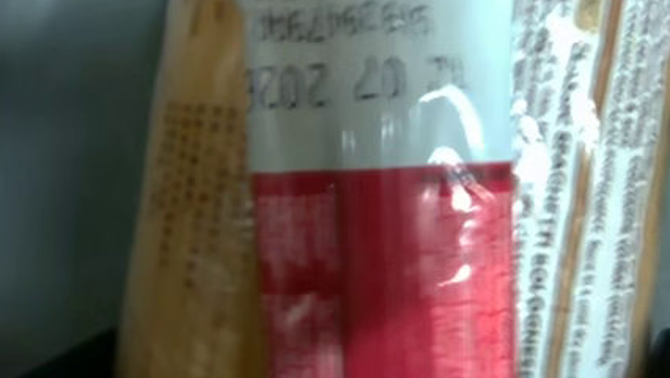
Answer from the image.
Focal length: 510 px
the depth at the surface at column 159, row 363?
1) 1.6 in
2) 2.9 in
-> 2)
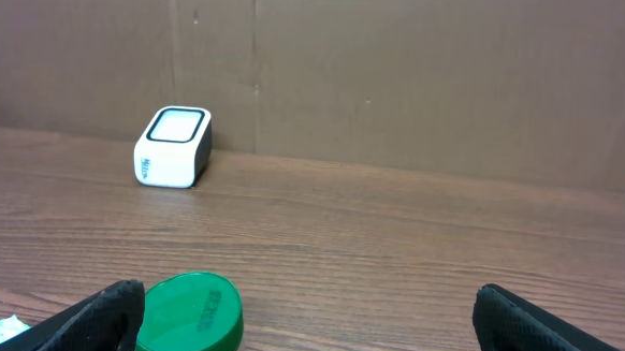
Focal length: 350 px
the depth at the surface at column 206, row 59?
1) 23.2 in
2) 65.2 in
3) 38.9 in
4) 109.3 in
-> 1)
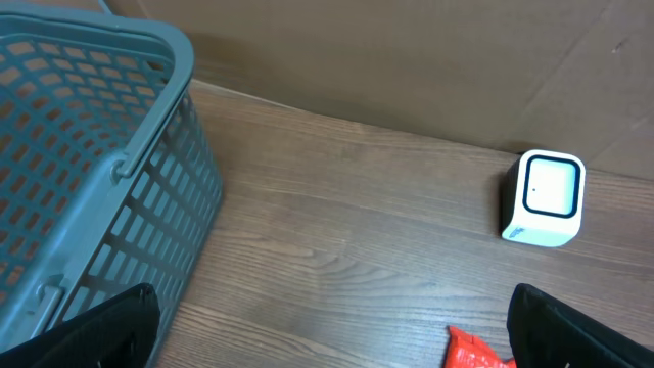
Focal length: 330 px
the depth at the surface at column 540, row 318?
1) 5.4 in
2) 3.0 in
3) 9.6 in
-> 2)
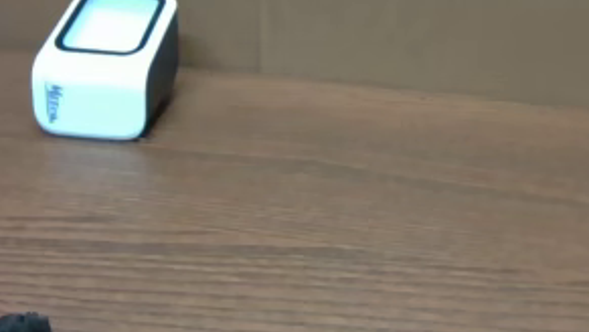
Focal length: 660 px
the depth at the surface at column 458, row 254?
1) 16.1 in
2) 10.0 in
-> 1)
